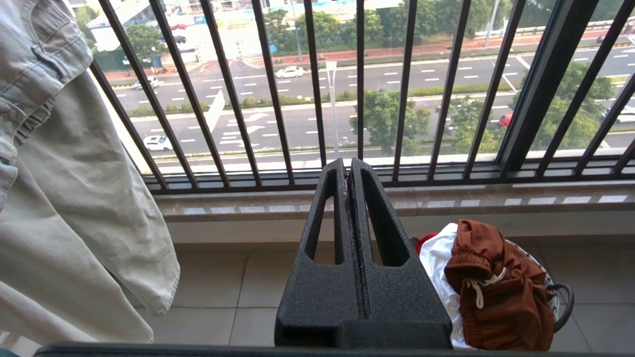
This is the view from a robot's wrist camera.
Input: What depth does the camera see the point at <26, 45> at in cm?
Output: 43.1
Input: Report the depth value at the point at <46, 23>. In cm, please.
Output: 47.6
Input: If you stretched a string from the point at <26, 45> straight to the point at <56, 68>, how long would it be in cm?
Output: 4.1
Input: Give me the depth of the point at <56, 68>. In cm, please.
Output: 46.5
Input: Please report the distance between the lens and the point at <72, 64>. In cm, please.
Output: 50.4
